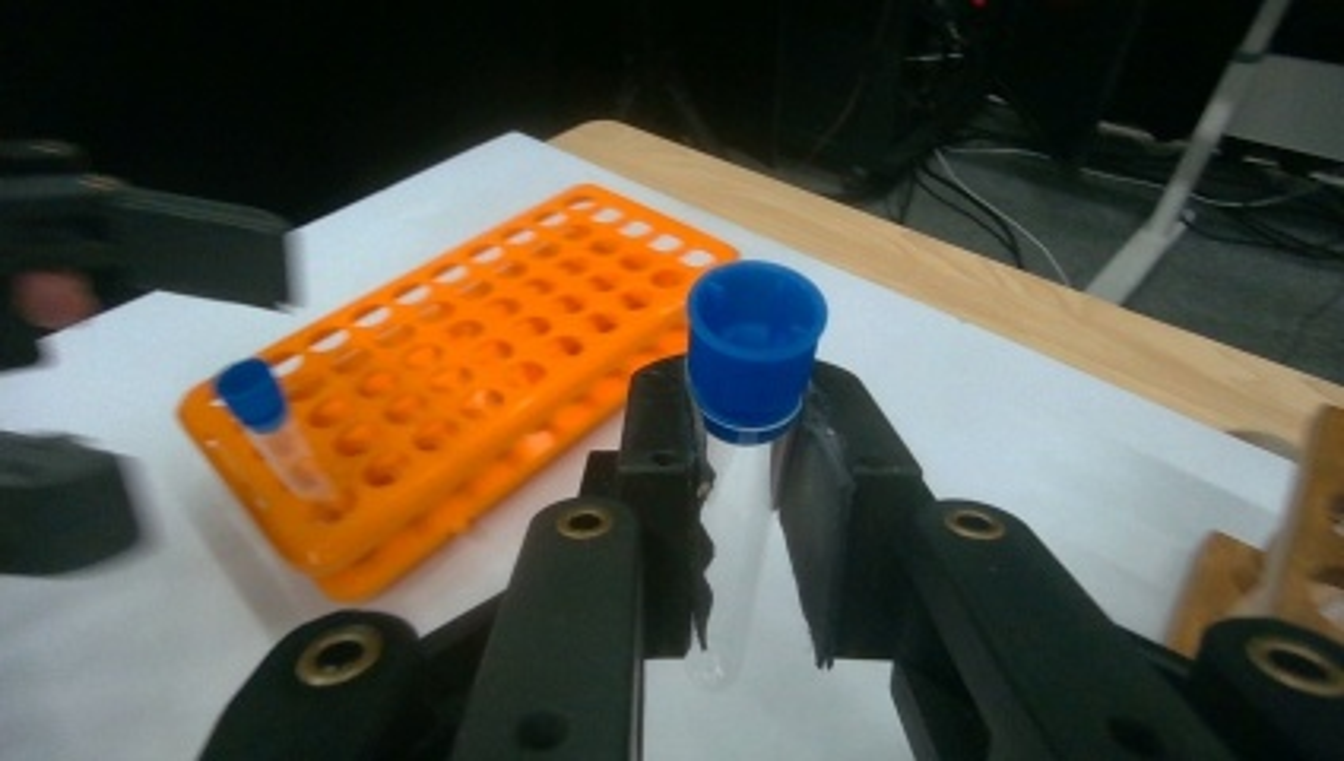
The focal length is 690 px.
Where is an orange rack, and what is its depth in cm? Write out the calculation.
Pixel: (451, 378)
Opposite edges: (252, 515), (662, 216)
Span in the image = sqrt((662 - 252)^2 + (515 - 216)^2) = 507 px
True span: about 23.9 cm
Distance = focal length * true span / span in the image = 690 * 23.9 / 507 = 32.5 cm
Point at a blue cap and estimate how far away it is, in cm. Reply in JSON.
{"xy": [752, 305], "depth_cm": 7.4}
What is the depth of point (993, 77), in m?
1.855
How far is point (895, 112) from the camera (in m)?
1.540
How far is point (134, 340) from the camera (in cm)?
40.0
